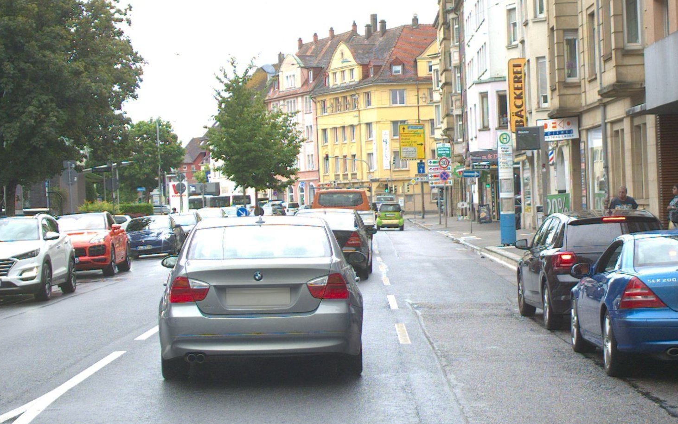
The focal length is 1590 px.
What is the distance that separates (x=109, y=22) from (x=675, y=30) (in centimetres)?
2933

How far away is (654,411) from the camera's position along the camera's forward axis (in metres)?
11.8

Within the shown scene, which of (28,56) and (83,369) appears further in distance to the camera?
(28,56)

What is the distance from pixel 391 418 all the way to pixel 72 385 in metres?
3.53

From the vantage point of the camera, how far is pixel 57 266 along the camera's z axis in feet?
94.6

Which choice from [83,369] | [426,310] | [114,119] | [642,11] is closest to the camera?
[83,369]

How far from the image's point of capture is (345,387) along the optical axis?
13.0 metres

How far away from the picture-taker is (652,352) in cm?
1353

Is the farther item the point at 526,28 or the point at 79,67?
the point at 526,28

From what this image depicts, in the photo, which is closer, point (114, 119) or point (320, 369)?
point (320, 369)

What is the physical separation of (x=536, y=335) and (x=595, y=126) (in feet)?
106

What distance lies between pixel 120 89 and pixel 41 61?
300 centimetres

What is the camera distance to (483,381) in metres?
13.5

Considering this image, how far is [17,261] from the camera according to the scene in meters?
28.3

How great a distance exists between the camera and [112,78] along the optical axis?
5846 centimetres

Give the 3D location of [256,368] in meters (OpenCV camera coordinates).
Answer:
(-0.67, 1.26, 12.89)

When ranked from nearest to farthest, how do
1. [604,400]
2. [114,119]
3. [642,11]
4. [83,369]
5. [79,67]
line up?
1. [604,400]
2. [83,369]
3. [642,11]
4. [79,67]
5. [114,119]

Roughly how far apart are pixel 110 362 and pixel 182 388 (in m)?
2.50

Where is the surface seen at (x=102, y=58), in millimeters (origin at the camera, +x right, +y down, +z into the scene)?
(-8815, -5674, 59248)

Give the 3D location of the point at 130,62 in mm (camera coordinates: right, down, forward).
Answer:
(-8099, -5760, 61861)

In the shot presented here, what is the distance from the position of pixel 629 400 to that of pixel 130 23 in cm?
5672

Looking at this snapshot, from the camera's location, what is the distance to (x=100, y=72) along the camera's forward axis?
57.1 metres

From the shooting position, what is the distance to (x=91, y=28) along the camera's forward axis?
59248 mm
